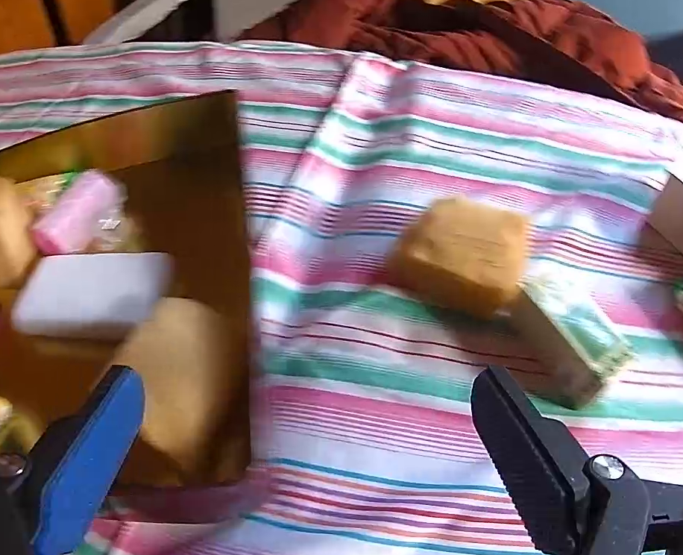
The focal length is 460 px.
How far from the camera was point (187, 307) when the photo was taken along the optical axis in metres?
0.210

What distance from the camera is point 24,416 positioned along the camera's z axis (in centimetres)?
21.4

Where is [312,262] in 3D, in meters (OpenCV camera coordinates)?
(-0.019, -0.009, 0.289)

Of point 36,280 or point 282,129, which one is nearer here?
point 36,280

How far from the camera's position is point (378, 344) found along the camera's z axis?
240 mm

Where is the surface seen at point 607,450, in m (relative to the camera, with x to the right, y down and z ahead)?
(0.138, 0.091, 0.197)

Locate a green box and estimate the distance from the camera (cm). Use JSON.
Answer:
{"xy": [570, 340], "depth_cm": 20.7}

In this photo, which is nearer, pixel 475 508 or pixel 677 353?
pixel 475 508

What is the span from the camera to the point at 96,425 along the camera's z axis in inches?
3.39

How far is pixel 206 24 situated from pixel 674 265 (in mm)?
1122

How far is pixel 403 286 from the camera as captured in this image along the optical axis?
0.856 feet

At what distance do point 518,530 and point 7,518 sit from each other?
0.649ft

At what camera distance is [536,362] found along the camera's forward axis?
23.1 centimetres

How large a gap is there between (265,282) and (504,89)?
0.313 m

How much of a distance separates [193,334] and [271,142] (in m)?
0.207

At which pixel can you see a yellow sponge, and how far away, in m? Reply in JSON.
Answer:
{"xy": [462, 254], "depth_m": 0.240}

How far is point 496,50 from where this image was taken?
0.497 m

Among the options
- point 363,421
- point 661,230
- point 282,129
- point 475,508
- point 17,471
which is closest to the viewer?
point 17,471

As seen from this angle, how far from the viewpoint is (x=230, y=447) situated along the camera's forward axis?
0.178 m

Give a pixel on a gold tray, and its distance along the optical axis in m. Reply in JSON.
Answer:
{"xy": [190, 124], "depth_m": 0.329}
